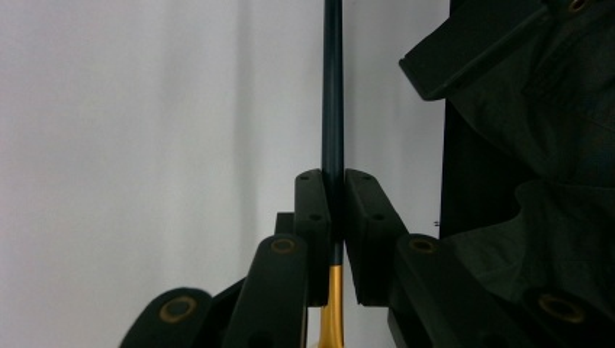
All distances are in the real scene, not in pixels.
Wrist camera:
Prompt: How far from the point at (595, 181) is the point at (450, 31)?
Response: 18.0 cm

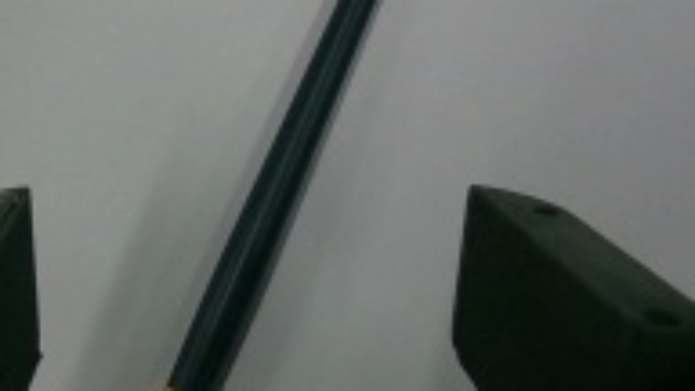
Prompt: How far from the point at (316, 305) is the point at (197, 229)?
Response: 2.3 cm

